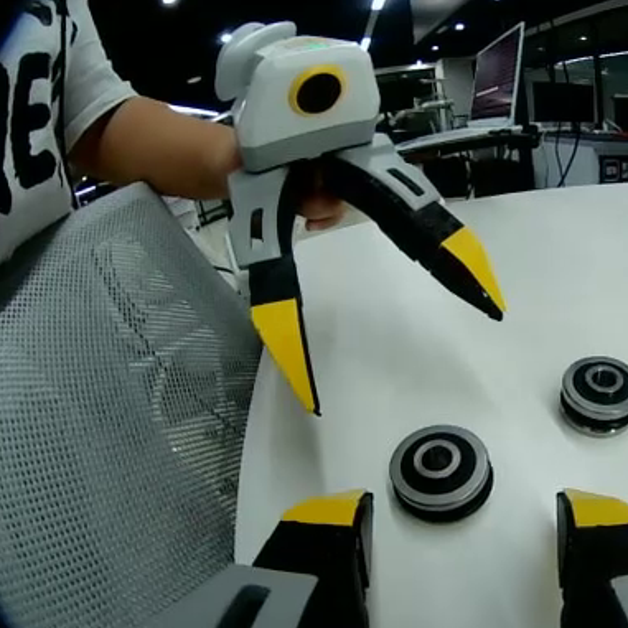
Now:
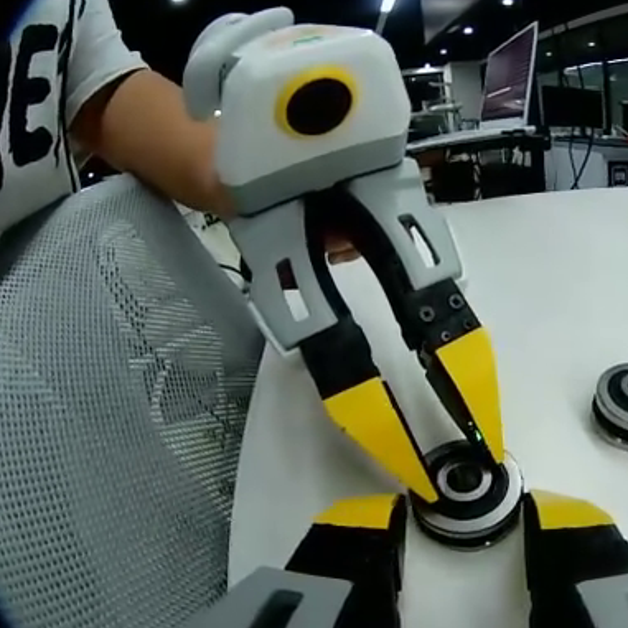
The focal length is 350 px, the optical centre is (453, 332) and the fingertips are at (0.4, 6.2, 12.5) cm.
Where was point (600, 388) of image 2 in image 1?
[566, 380]
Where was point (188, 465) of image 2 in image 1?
[191, 465]
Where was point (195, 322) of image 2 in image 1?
[193, 323]
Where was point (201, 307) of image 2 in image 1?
[199, 308]
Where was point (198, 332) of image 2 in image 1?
[197, 334]
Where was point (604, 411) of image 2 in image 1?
[569, 401]
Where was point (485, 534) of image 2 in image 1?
[455, 507]
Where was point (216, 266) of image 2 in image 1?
[212, 268]
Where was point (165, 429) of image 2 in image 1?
[166, 428]
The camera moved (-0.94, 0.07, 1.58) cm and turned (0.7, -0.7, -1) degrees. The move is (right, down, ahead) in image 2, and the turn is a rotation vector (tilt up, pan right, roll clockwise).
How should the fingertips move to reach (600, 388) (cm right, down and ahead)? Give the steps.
Match in image 1: (566, 380)
Lens distortion: too large to triangulate
Estimated depth ≈ 14.7 cm
Right of the camera ≈ 6.6 cm
Down from the camera ≈ 2.5 cm
Offset = (right, down, depth) - fingertips = (6.6, 2.5, 14.7) - (0.4, 6.2, 12.5) = (6.2, -3.7, 2.2) cm
Would the fingertips close on that exact spot? no
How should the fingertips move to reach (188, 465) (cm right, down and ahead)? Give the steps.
Match in image 1: (191, 465)
Lens distortion: too large to triangulate
Estimated depth ≈ 14.0 cm
Right of the camera ≈ -14.4 cm
Down from the camera ≈ 7.2 cm
Offset = (right, down, depth) - fingertips = (-14.4, 7.2, 14.0) - (0.4, 6.2, 12.5) = (-14.8, 1.0, 1.5) cm
Would the fingertips close on that exact spot? no
